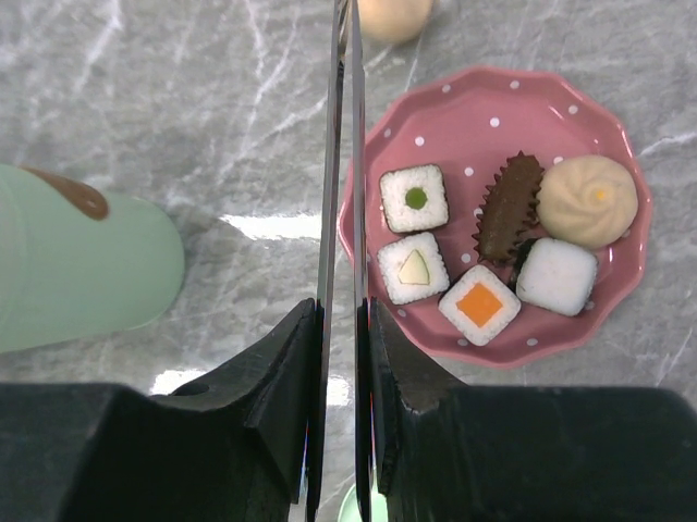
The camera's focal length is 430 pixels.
For this image, determine the depth of pixel (532, 115). Report lengths in centimeters. -> 28.8cm from the camera.
For this image, determine the depth of pixel (381, 157). Report lengths in centimeters. -> 30.1cm from the camera.
For this image, determine the depth of pixel (566, 195). Report lengths in centimeters. -> 25.4cm from the camera.
For this image, determine the depth of pixel (399, 173). Report lengths in centimeters. -> 27.8cm from the camera.
For this image, determine the depth of pixel (442, 337). Report lengths in centimeters. -> 28.8cm from the camera.
For this image, determine the depth of pixel (537, 372). Report lengths in centimeters. -> 29.1cm from the camera.
